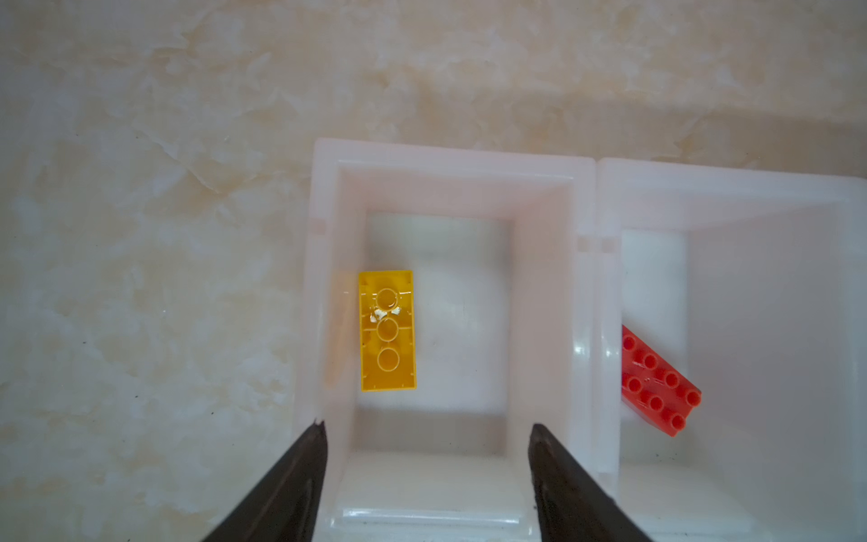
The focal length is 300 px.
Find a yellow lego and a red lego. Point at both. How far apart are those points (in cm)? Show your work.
Yellow lego: pixel (386, 317), depth ≈ 17.7 cm
Red lego: pixel (660, 394), depth ≈ 18.1 cm
Offset across the image ≈ 16.9 cm
Depth offset = 18.1 - 17.7 = 0.4 cm
Distance = √(offset across the image² + depth offset²) = √(16.9² + 0.4²) = 16.9 cm
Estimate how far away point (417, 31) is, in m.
0.21
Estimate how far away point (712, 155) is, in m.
0.21
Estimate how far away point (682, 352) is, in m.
0.20
